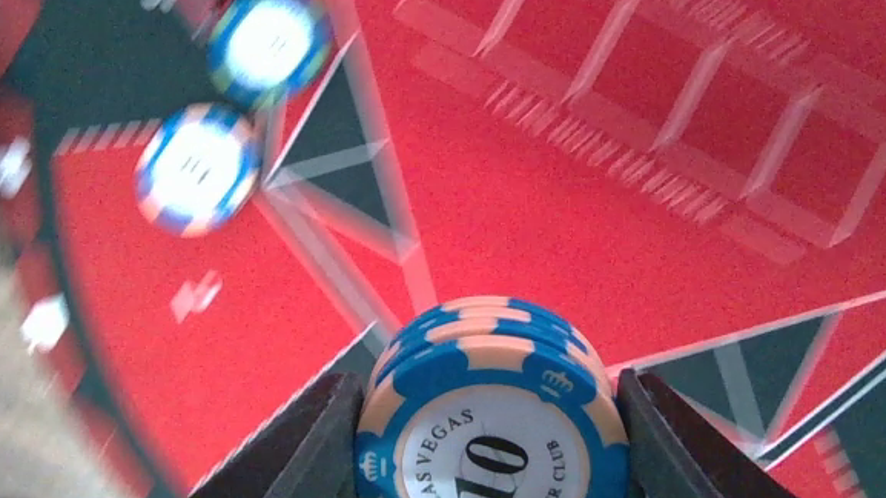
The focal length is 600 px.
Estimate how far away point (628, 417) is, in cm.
8.9
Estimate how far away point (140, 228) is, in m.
0.221
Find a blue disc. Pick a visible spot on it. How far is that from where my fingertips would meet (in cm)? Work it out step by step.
Where the fingertips would meet: pixel (489, 408), depth ≈ 9.5 cm
Blue disc: pixel (490, 454), depth ≈ 8.6 cm
Forward = object depth - fingertip depth = 8.6 - 9.5 = -0.9 cm
Right of the fingertips ≈ 0.0 cm
Down from the fingertips ≈ 0.3 cm
Distance = sqrt(forward^2 + right^2 + down^2) = sqrt((-0.9)^2 + 0.0^2 + 0.3^2) = 0.9 cm
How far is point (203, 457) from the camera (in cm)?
21.6
